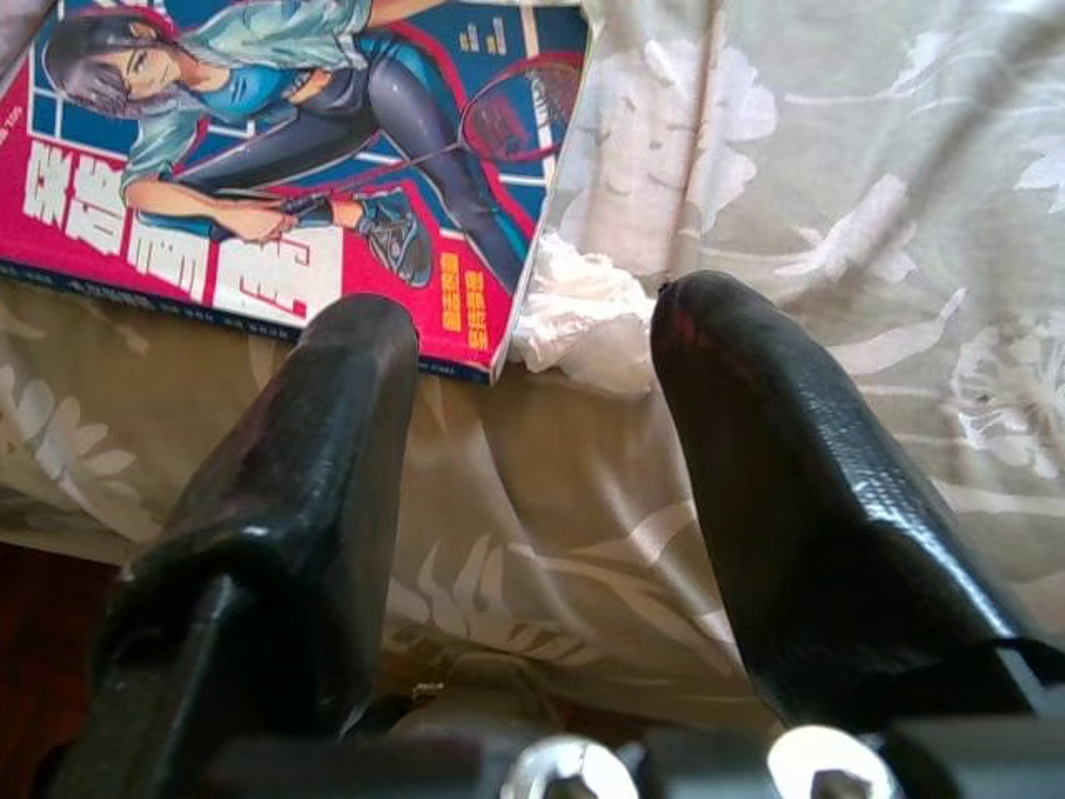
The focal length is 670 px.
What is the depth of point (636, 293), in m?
0.217
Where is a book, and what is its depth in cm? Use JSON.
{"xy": [223, 162], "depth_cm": 23.6}
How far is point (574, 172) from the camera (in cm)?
24.1
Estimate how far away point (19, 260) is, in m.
0.220
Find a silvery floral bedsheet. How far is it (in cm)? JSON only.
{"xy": [834, 153], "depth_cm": 24.9}
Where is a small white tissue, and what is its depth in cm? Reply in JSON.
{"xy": [586, 312], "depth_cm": 21.3}
